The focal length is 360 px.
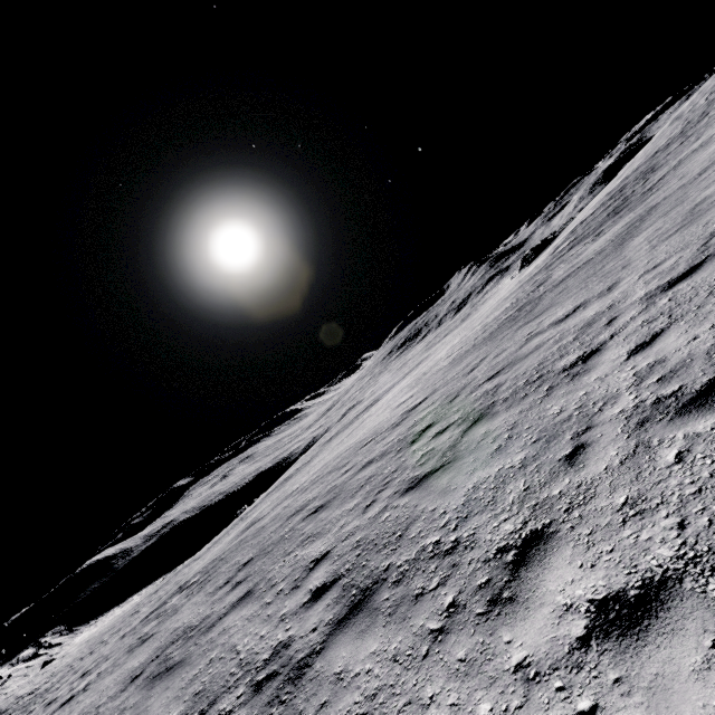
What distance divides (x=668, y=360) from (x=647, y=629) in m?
3.42

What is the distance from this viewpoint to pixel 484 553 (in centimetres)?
358

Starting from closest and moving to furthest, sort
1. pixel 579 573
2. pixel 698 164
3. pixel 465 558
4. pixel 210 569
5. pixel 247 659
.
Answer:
pixel 579 573 → pixel 465 558 → pixel 247 659 → pixel 210 569 → pixel 698 164

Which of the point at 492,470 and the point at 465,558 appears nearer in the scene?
the point at 465,558

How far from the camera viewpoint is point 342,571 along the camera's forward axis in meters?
5.30

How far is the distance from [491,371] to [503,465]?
5.23 meters

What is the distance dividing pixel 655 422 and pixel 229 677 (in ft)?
19.8

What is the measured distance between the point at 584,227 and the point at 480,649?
104 feet

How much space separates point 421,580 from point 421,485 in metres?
2.29

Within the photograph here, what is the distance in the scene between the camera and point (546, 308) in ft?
39.2

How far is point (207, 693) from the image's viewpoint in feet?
15.8

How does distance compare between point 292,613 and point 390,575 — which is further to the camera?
point 292,613

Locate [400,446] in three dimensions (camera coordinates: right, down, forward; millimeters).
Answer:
(1118, 2308, 9289)

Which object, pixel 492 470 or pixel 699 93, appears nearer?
pixel 492 470

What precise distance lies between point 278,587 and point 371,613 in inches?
126

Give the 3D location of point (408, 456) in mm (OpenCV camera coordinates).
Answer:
(1150, 2236, 8086)

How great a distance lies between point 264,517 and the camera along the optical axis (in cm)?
1443

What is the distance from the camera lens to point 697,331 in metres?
4.40

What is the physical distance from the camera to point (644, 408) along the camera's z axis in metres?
3.84

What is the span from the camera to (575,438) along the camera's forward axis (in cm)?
427

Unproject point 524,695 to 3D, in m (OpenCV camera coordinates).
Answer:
(1.03, 2.09, 2.21)

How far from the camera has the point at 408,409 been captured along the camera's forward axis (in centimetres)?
1313

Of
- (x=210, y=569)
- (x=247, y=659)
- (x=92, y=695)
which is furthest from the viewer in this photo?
(x=210, y=569)
